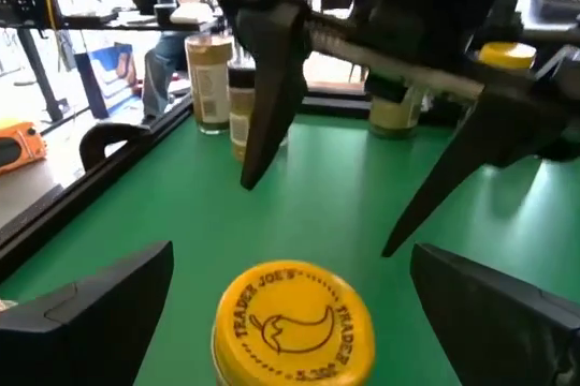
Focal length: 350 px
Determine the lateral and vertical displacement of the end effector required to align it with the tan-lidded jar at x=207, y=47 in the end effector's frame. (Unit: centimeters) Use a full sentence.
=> Move the gripper 7.3 centimeters to the left and 8.0 centimeters up.
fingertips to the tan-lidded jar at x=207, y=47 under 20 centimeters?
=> no
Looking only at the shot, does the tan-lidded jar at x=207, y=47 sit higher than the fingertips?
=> Yes.
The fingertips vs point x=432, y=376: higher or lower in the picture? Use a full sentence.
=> The fingertips are higher in the picture.
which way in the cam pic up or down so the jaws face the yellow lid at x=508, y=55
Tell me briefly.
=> In the picture, up.
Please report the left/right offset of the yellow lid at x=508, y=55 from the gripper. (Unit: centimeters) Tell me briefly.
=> About 23.4 centimeters to the right, I think.
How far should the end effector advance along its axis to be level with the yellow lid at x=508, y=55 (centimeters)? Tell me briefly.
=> That'd be 27.5 centimeters.
